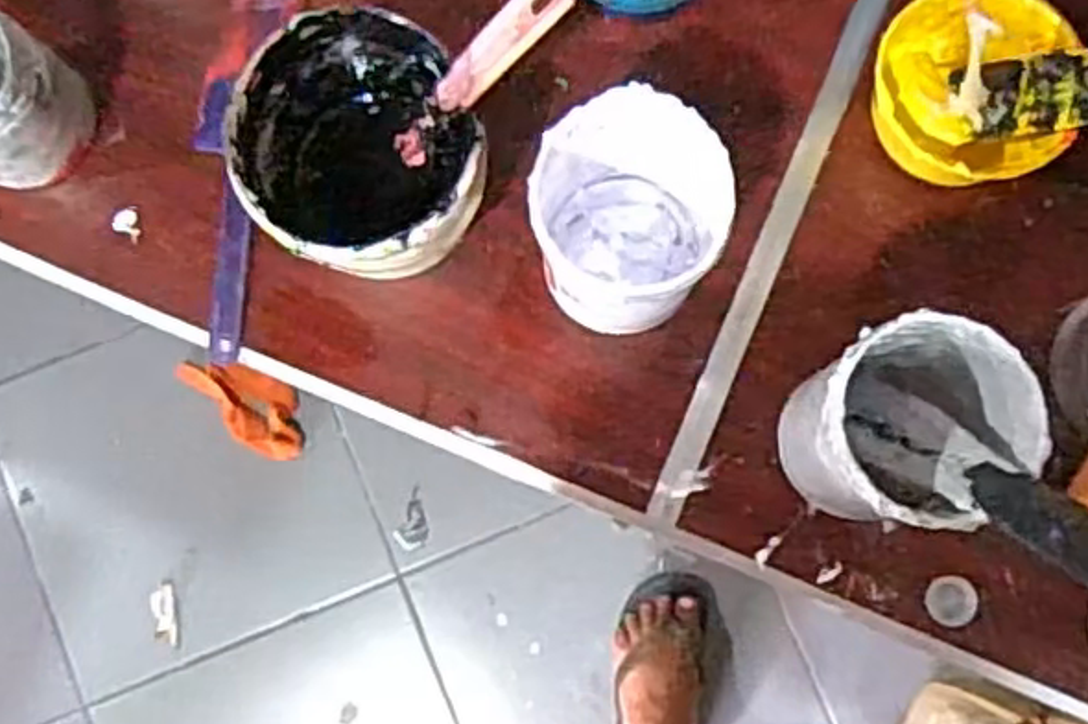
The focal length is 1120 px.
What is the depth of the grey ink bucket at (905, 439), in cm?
59.1
